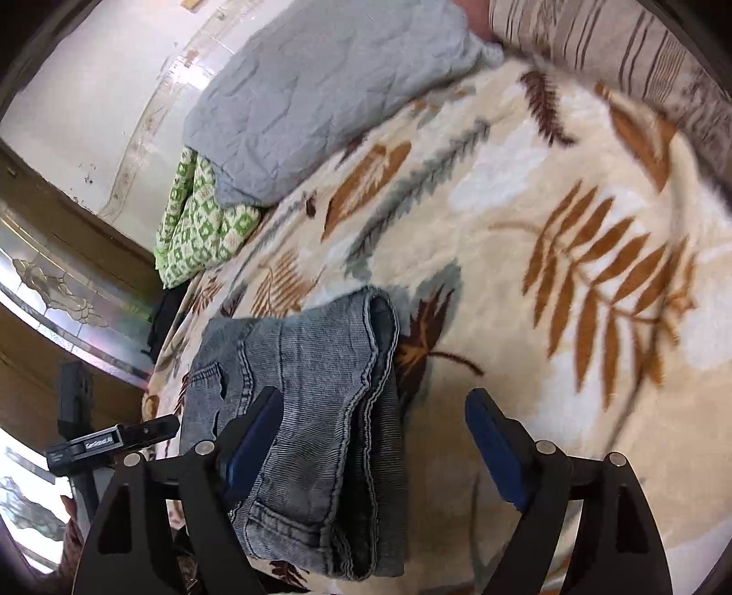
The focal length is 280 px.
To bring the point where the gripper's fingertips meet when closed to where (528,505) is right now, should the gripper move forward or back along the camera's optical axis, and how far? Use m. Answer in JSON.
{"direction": "back", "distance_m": 0.079}

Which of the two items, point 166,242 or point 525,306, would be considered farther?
point 166,242

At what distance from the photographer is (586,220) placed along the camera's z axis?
0.446ft

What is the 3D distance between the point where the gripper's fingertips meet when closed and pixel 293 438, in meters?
0.06

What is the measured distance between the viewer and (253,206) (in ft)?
1.77

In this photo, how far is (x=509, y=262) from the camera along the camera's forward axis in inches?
6.54

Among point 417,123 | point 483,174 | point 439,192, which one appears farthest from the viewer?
point 417,123

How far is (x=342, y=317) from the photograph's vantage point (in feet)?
0.55

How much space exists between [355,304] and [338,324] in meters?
0.02

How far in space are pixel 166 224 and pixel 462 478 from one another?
87.3cm

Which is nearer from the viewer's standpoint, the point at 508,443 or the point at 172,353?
the point at 508,443

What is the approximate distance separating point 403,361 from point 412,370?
0.01 metres

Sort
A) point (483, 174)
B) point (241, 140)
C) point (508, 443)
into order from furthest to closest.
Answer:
point (241, 140) > point (483, 174) > point (508, 443)

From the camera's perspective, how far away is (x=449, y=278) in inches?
7.62

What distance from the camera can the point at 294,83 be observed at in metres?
0.37

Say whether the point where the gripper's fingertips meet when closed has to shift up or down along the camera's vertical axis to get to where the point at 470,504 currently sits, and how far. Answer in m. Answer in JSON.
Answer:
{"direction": "down", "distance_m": 0.062}

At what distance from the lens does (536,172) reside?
0.588ft

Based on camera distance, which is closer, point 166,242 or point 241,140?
point 241,140

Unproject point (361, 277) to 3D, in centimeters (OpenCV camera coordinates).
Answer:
(-0.8, -3.2, 25.1)

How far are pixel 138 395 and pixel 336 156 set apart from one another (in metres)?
1.07

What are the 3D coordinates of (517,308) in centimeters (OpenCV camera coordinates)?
(8.6, -0.3, 14.9)

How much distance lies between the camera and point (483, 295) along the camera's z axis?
0.17 meters

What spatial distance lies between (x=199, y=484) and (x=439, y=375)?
140mm

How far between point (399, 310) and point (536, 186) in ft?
0.49

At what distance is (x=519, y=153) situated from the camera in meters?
0.20

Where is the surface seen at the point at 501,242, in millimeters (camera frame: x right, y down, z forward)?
(92, -50, 178)

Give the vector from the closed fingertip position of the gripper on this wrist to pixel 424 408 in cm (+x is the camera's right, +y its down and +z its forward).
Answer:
(3.1, 1.9, 3.0)
